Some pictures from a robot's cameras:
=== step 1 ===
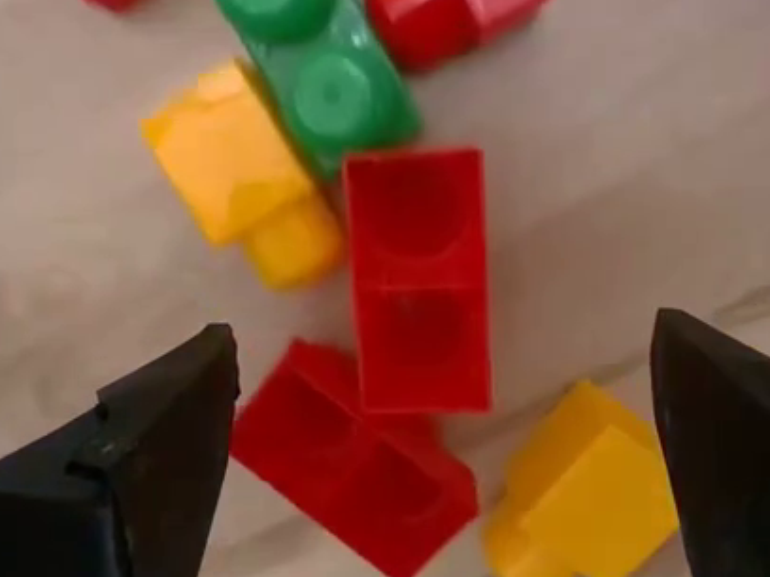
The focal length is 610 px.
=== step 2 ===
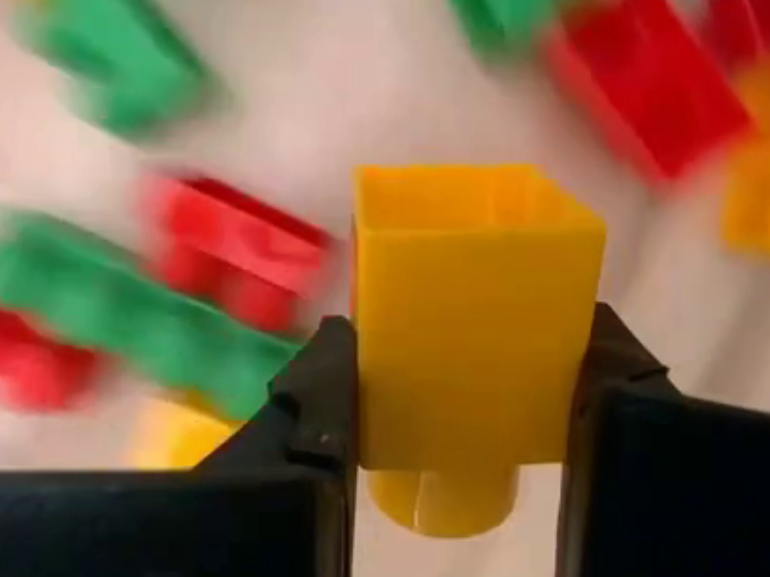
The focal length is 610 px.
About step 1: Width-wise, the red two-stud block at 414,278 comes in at 3.2 cm.
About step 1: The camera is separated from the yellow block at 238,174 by 15.3 cm.
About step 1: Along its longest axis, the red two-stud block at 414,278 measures 6.3 cm.
